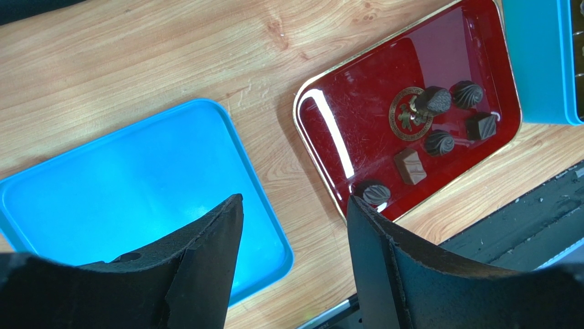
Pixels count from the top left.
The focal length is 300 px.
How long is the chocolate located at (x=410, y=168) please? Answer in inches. Maybe 1.5 inches.
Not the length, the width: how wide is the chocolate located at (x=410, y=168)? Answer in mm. About 24 millimeters across.
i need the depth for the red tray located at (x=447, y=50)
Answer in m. Roughly 0.305 meters from the viewpoint.
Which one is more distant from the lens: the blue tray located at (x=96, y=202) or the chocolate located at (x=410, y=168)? The chocolate is further.
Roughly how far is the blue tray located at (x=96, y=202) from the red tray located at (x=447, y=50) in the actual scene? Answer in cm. About 35.8 centimeters, straight-line.
